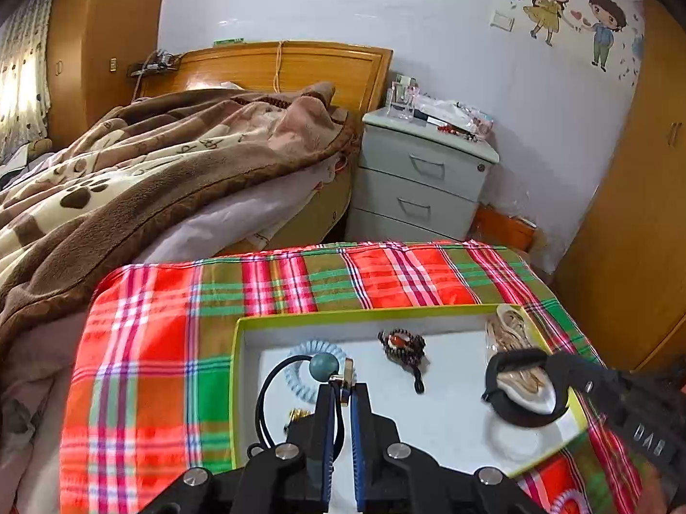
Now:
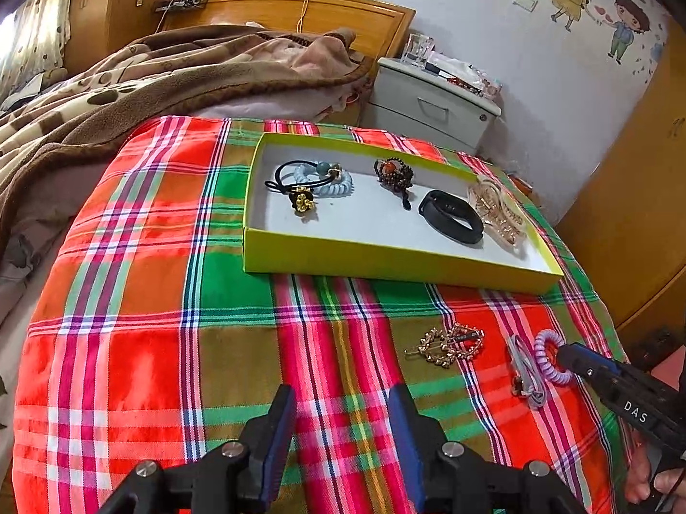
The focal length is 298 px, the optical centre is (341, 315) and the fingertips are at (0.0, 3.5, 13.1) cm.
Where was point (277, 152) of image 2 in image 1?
[261, 337]
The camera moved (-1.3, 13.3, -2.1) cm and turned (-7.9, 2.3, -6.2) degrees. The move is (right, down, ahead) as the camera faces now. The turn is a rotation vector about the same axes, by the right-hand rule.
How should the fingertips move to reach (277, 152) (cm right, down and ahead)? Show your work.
Match in image 1: (261, 337)
Lens distortion: too large to triangulate
Depth ≈ 24.6 cm
Right of the camera ≈ -6.0 cm
Down from the camera ≈ -15.5 cm
Offset = (right, down, depth) − fingertips = (-6.0, -15.5, 24.6) − (0.0, 3.5, 13.1) = (-6.0, -19.0, 11.5) cm
Would the fingertips close on that exact spot? no
